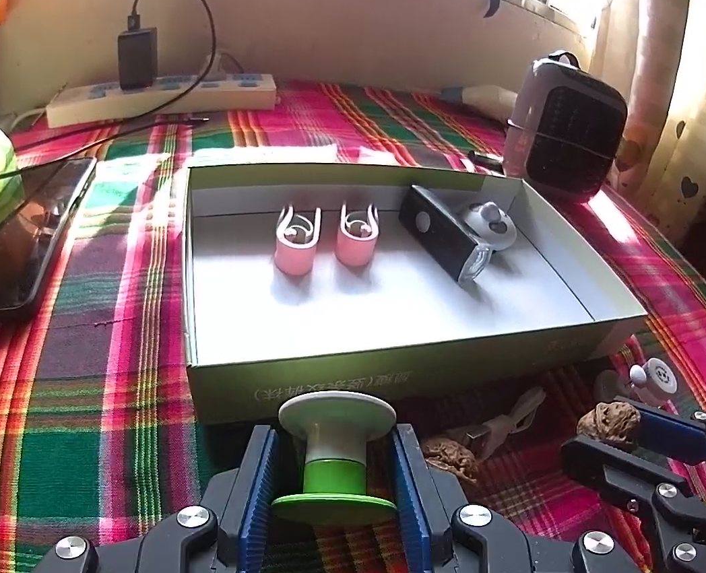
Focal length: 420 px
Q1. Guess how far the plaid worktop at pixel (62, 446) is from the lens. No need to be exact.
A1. Estimated at 12 cm.

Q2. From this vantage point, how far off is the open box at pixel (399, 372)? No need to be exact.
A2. I'd say 15 cm.

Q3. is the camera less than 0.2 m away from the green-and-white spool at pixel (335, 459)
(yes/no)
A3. yes

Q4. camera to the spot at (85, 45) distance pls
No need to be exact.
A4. It's about 38 cm away.

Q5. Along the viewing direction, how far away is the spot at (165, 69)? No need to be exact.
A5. I'd say 45 cm.

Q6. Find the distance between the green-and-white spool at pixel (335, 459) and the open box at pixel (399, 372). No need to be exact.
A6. Roughly 6 cm.

